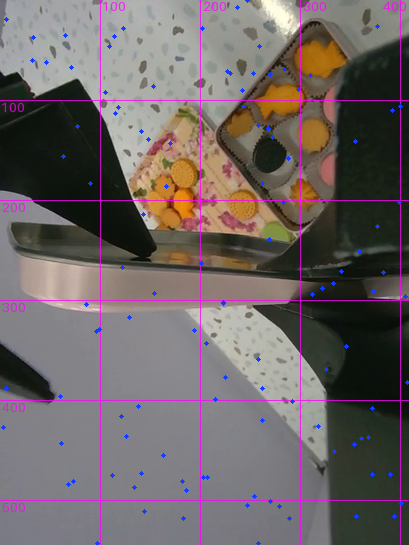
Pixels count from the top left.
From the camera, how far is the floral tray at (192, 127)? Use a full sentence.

The camera sees the floral tray at (192, 127) at a depth of 51.4 centimeters.

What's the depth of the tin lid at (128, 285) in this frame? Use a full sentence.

The tin lid at (128, 285) is at a depth of 8.5 centimeters.

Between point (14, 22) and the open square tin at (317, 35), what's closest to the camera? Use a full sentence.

Of the two, point (14, 22) and the open square tin at (317, 35), the one nearest the camera is the open square tin at (317, 35).

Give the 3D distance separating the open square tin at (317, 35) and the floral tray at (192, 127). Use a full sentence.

The Euclidean distance from the open square tin at (317, 35) to the floral tray at (192, 127) measures 21.4 centimeters.

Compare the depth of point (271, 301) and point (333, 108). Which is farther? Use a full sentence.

When point (271, 301) and point (333, 108) are compared by camera distance, the farther is point (333, 108).

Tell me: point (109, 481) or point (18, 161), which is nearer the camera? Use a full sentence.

Comparing how far point (109, 481) and point (18, 161) are from the camera, the nearer is point (18, 161).

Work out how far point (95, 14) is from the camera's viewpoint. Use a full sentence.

The depth of point (95, 14) is 51.1 centimeters.

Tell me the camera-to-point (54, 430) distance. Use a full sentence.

Point (54, 430) appears at a camera distance of 50.9 centimeters.

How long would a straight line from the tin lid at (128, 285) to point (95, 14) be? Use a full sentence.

The tin lid at (128, 285) and point (95, 14) sit about 60.3 centimeters from each other.

